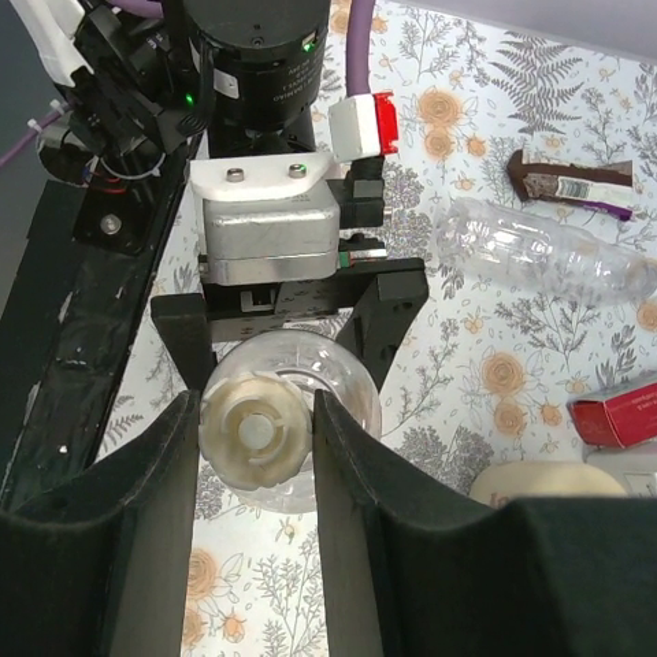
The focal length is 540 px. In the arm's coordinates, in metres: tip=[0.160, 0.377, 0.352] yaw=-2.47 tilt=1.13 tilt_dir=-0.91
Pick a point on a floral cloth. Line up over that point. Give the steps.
Floral cloth: at (492, 359)
Going straight down, the gripper lands at: (258, 403)
Gap right in the image ≈ 0.223 m
Gap up in the image ≈ 0.088 m
Image right, in the arm's axes = (cos(yaw), sin(yaw)) = (cos(-2.47), sin(-2.47)) = (-0.783, -0.622)
Image up, in the arm's axes = (-sin(yaw), cos(yaw)) = (0.622, -0.783)
Move = gap right × image right + gap up × image up = 0.223 × (-0.783, -0.622) + 0.088 × (0.622, -0.783) = (-0.120, -0.208) m
Goal = tip + move = (0.160, 0.377) + (-0.120, -0.208) = (0.040, 0.169) m
Length of the move = √((-0.120)² + (-0.208)²) = 0.240 m
Lined up to begin with (within 0.02 m)? 0.240 ≥ 0.02, so no
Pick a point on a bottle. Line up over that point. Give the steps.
Bottle: at (504, 245)
Going straight down, the gripper lands at: (258, 403)
Gap right in the image ≈ 0.238 m
Gap up in the image ≈ 0.194 m
Image right, in the arm's axes = (cos(yaw), sin(yaw)) = (cos(-2.47), sin(-2.47)) = (-0.783, -0.622)
Image up, in the arm's axes = (-sin(yaw), cos(yaw)) = (0.622, -0.783)
Move = gap right × image right + gap up × image up = 0.238 × (-0.783, -0.622) + 0.194 × (0.622, -0.783) = (-0.066, -0.300) m
Goal = tip + move = (0.160, 0.377) + (-0.066, -0.300) = (0.094, 0.077) m
Length of the move = √((-0.066)² + (-0.300)²) = 0.307 m
Lined up to begin with (within 0.02 m)? 0.307 ≥ 0.02, so no
